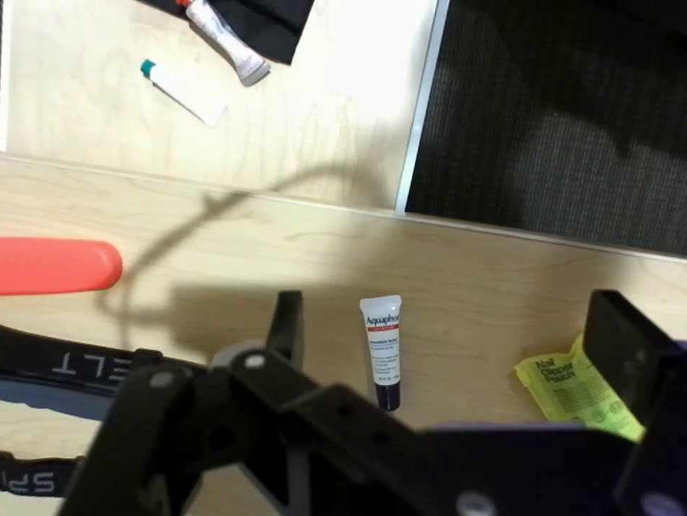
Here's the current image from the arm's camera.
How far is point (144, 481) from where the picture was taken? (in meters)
Point (144, 481) lies at roughly 0.081 meters from the camera.
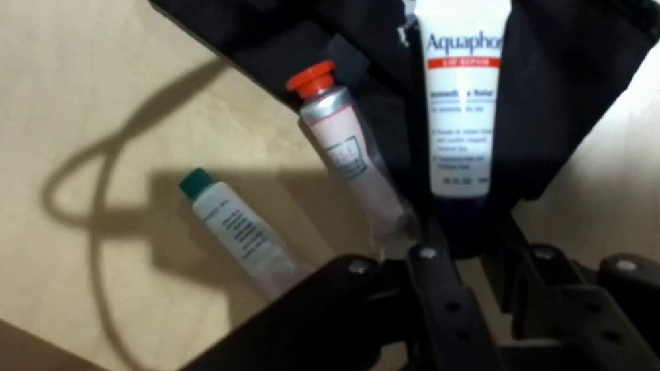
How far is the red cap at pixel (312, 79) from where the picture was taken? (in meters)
The red cap at pixel (312, 79) lies at roughly 0.169 meters from the camera.
